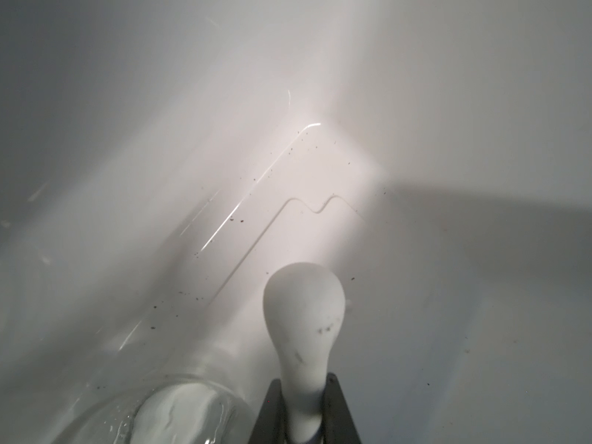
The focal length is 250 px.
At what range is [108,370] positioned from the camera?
11.8 centimetres

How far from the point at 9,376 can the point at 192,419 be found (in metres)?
0.082

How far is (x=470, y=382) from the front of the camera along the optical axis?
167mm

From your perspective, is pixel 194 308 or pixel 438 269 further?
pixel 438 269

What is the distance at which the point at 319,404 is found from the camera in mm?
75

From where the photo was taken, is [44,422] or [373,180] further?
[373,180]

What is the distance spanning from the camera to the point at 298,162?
6.20 inches

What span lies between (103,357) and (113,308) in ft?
0.071

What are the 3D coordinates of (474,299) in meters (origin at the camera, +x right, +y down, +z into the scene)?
(0.136, 0.056, 0.184)

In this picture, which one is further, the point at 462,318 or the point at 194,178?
the point at 462,318

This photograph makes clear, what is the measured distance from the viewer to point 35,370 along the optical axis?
11.1cm

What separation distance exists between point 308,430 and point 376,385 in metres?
0.099

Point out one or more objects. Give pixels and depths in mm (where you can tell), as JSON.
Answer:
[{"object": "bin", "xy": [488, 308], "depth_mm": 182}, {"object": "pestle", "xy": [303, 327]}, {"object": "flask", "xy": [180, 415], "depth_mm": 119}]

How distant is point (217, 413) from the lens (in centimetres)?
12.4

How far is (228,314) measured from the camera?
0.134 m

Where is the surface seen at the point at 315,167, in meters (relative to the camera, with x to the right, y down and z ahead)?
(0.013, -0.032, 0.160)

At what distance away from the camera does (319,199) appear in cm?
15.9

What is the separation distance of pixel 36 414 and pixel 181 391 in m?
0.060
